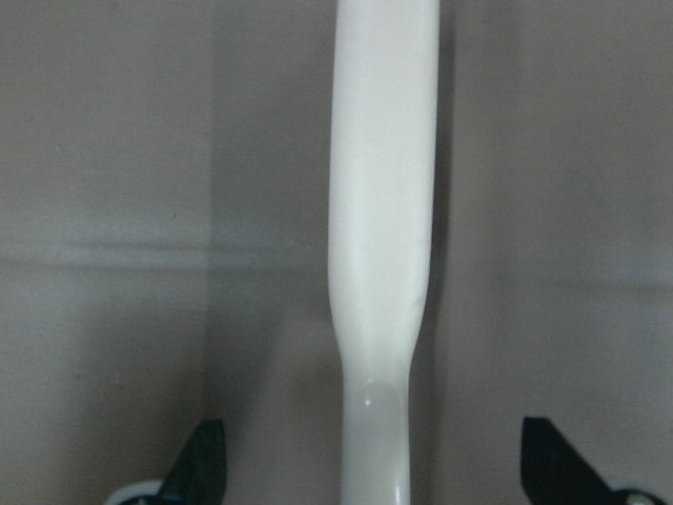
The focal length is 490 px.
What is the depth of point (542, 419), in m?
0.14
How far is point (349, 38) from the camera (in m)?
0.18
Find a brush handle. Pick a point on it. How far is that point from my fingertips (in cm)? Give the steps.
Where the fingertips would meet: pixel (377, 429), depth ≈ 16.0 cm
Brush handle: pixel (384, 102), depth ≈ 17.7 cm
Forward = object depth - fingertip depth = 17.7 - 16.0 = 1.7 cm
Right of the fingertips ≈ 0.4 cm
Down from the fingertips ≈ -11.3 cm
Total distance = sqrt(forward^2 + right^2 + down^2) = sqrt(1.7^2 + 0.4^2 + (-11.3)^2) = 11.4 cm
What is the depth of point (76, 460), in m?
0.23
